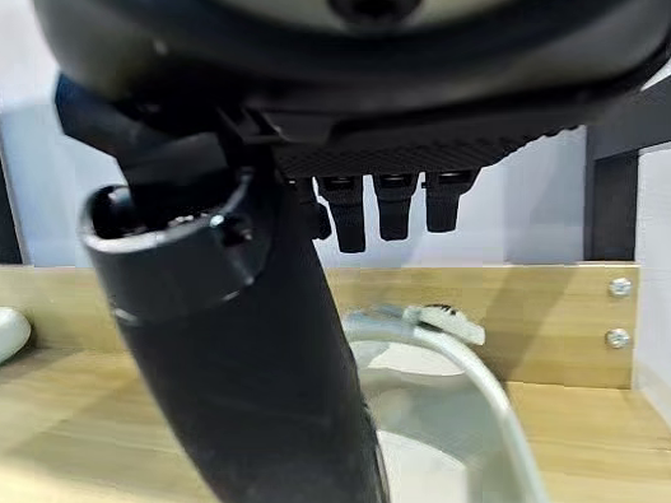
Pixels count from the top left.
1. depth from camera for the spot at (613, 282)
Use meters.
0.248 m
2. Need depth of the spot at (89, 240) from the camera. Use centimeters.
6.3 cm
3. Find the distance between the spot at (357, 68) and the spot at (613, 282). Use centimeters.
26.9 cm
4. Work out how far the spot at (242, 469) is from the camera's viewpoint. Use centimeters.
7.9 cm
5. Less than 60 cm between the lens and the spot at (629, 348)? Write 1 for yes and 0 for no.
1
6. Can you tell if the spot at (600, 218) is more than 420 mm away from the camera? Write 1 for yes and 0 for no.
0
